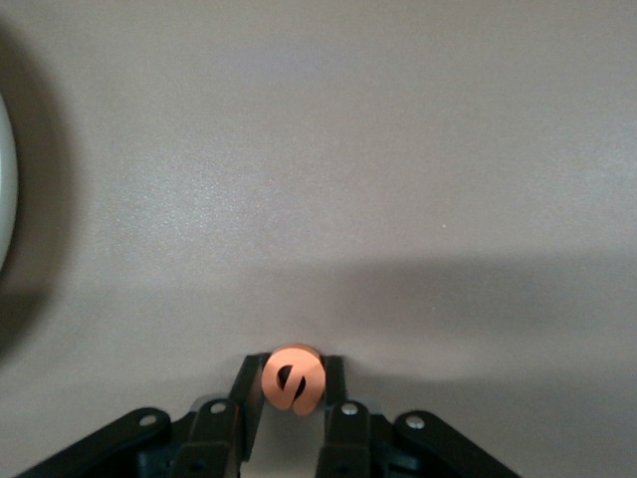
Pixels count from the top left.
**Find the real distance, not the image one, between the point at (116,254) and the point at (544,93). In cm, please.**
19.1 centimetres.

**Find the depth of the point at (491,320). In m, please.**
0.153 metres.

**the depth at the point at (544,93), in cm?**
15.3 centimetres.

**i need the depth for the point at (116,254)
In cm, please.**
16.7 centimetres.

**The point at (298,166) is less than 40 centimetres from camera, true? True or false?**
True.

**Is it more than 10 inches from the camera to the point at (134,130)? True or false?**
False.

